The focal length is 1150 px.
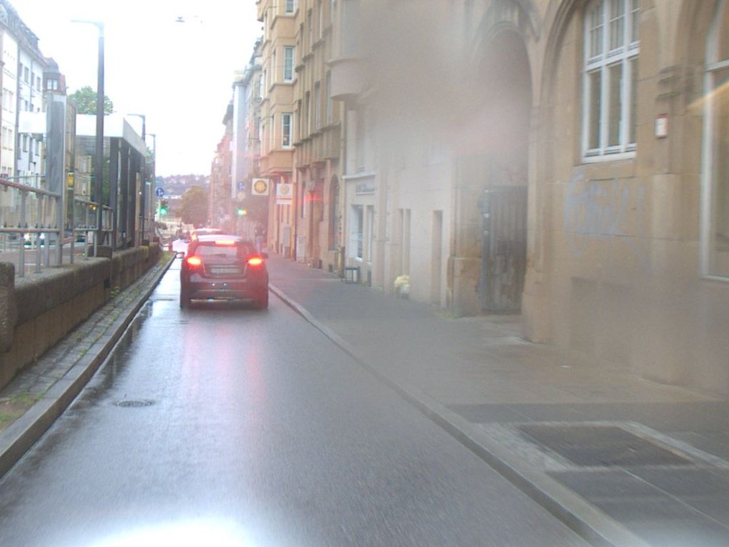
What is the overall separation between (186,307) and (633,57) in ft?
37.4

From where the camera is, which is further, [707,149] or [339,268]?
[339,268]

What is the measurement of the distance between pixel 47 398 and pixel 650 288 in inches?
250

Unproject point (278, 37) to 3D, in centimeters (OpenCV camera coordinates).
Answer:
(-438, -1138, 5783)

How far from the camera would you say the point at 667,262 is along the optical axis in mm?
11490

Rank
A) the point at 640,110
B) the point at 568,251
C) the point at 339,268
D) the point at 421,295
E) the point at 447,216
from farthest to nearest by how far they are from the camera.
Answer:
the point at 339,268 > the point at 421,295 > the point at 447,216 > the point at 568,251 > the point at 640,110

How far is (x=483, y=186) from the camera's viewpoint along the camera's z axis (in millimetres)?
20045

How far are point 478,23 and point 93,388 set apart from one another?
10.9 m

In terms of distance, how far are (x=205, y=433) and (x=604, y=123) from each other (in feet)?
23.7

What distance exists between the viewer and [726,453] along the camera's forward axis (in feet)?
26.0

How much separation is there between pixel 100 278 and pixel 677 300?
9533 millimetres

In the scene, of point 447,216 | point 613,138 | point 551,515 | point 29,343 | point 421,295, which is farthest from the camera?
point 421,295

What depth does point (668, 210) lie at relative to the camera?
1146 cm

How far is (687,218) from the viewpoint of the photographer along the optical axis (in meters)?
11.3

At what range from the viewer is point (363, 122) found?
113 feet

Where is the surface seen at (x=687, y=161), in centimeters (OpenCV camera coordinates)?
(312, -103, 1129)

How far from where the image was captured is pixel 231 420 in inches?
388

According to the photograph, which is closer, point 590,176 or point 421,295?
point 590,176

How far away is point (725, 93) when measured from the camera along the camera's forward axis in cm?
1140

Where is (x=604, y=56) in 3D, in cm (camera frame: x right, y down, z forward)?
(295, -255, 1429)

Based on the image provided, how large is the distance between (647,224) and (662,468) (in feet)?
17.6

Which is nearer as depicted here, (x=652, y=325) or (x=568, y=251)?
(x=652, y=325)

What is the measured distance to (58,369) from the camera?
11.8 metres
